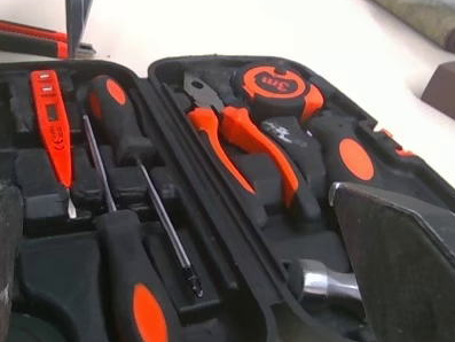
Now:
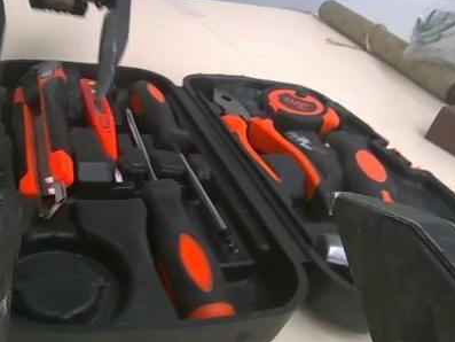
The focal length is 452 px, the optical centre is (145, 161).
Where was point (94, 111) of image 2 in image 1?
[46, 124]
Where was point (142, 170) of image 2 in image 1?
[98, 196]
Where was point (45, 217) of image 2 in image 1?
out of view
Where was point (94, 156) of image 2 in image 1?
[44, 187]
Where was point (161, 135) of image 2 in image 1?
[120, 147]
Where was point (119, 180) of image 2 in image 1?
[72, 214]
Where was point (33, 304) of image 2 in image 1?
out of view
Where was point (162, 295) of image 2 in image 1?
out of view
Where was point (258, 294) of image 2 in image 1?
[226, 340]
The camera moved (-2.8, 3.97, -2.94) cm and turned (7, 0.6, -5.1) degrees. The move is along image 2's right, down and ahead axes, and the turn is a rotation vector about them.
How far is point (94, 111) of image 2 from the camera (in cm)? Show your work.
Match in image 1: (46, 124)
Lens distortion: small
Corrected for the turn = (46, 124) rotated by (-7, -0.6, 5.1) degrees = (43, 170)
Parallax in y = 170 − 111 = 59 px
Pixels from centre = 170 − 161 = 9 px
Depth = (focal length × move down − pixels from centre × move ahead) ÷ parallax = (452 × 3.97 − 9 × (-2.94)) ÷ 59 = (1794.44 − (-26.46)) ÷ 59 = 1820.9 ÷ 59 = 30.9 cm
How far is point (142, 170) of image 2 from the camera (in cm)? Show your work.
Match in image 1: (98, 196)
Lens distortion: small
Corrected for the turn = (98, 196) rotated by (-7, -0.6, 5.1) degrees = (87, 248)
Parallax in y = 248 − 170 = 78 px
Pixels from centre = 248 − 161 = 87 px
Depth = (focal length × move down − pixels from centre × move ahead) ÷ parallax = (452 × 3.97 − 87 × (-2.94)) ÷ 78 = (1794.44 − (-255.78)) ÷ 78 = 2050.22 ÷ 78 = 26.3 cm
